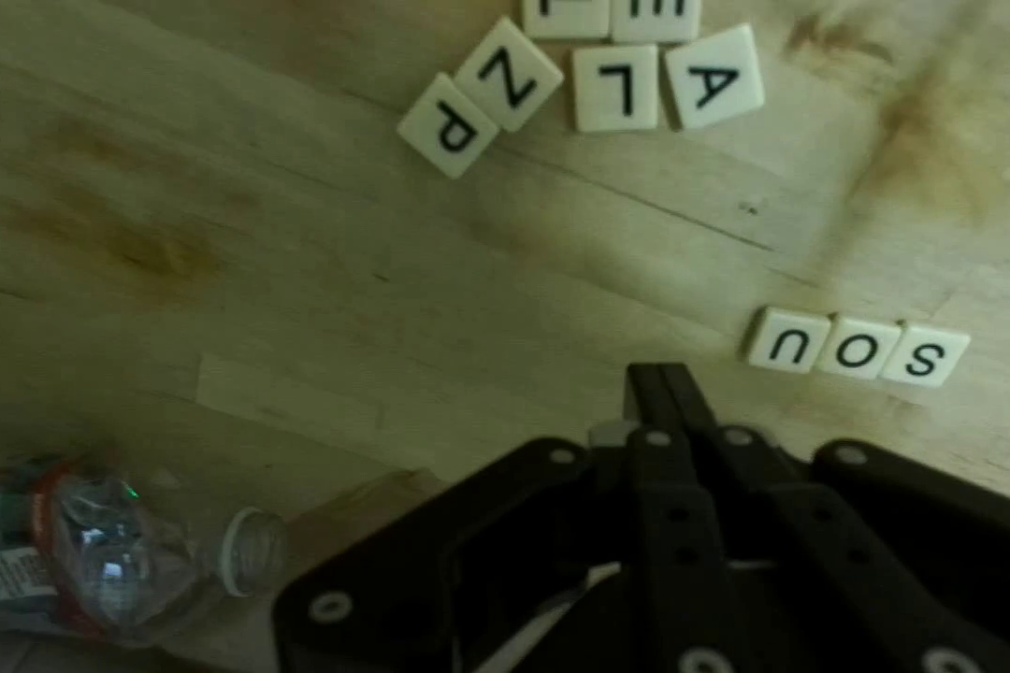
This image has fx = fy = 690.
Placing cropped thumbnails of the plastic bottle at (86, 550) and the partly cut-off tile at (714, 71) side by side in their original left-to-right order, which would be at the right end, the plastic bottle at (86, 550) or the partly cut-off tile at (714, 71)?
the partly cut-off tile
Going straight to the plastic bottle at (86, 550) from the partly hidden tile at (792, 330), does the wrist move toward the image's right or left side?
left
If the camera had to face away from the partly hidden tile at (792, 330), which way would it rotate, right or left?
left
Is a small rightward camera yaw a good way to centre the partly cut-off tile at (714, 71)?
yes
